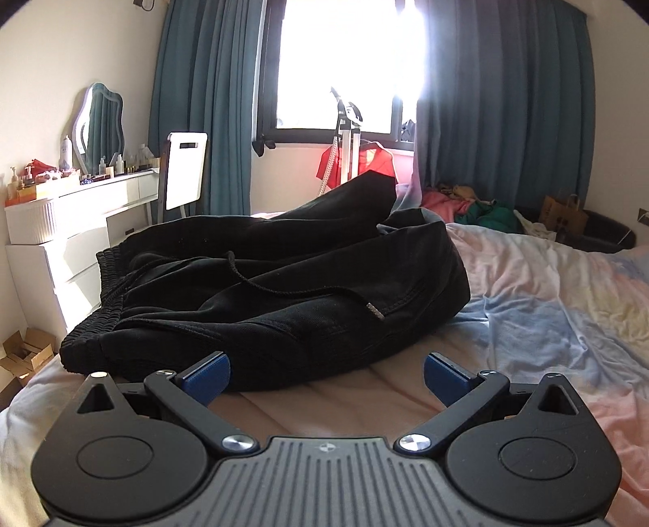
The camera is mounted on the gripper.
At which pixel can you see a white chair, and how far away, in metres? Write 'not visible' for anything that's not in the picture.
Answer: <185, 170>, 1.24 m
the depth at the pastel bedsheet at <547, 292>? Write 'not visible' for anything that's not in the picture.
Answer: 0.51 m
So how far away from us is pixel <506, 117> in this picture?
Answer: 1.46 m
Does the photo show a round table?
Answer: no
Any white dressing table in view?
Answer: yes
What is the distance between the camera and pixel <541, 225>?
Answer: 1.49 m
